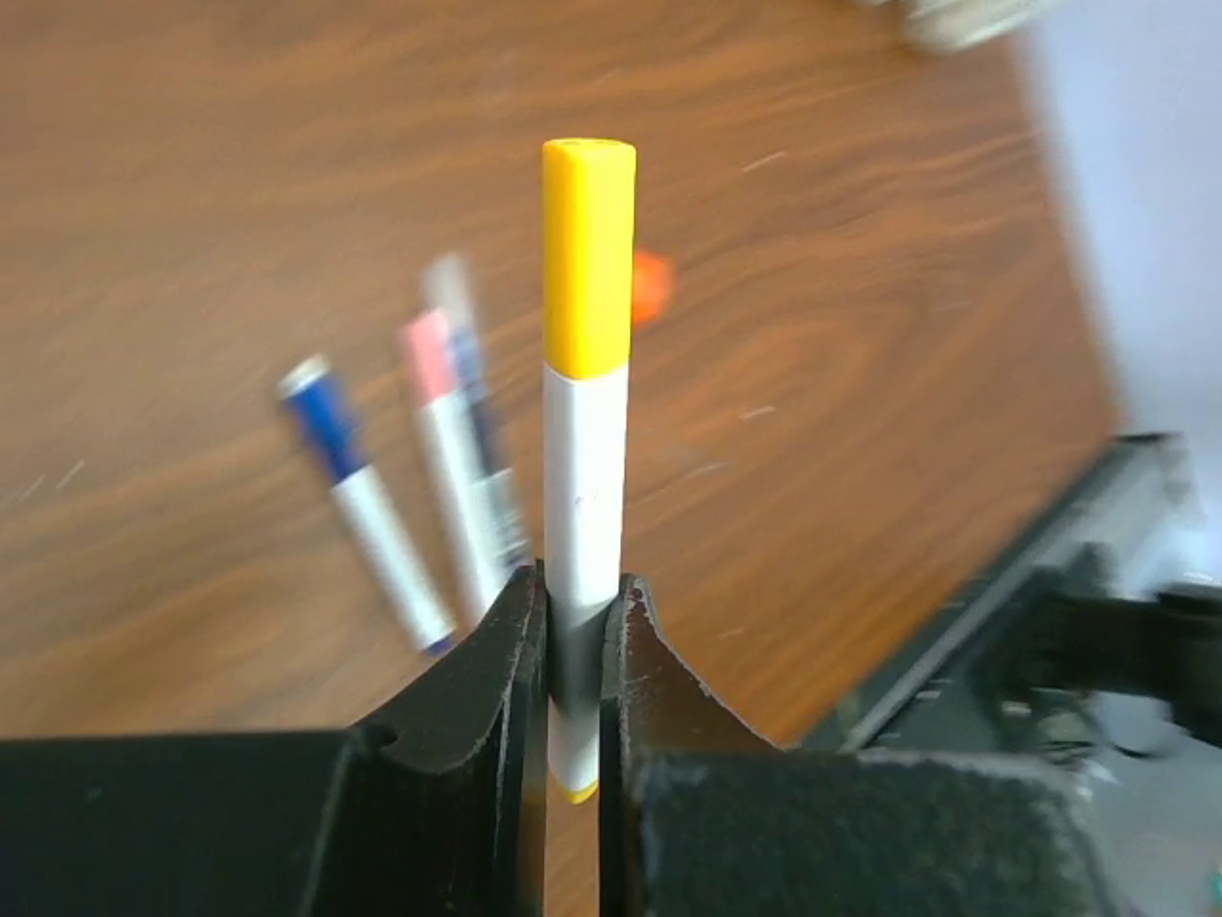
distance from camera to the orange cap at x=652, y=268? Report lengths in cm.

That's 32.9 centimetres.

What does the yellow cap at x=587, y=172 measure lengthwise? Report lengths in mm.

30 millimetres end to end.

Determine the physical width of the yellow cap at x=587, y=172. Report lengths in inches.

I'd say 0.5 inches.

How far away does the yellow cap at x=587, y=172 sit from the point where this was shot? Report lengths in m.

Somewhere near 0.089 metres.

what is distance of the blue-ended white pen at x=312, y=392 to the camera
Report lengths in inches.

About 9.6 inches.

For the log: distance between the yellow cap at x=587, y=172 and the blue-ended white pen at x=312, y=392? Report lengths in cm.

Straight line: 18.4 centimetres.

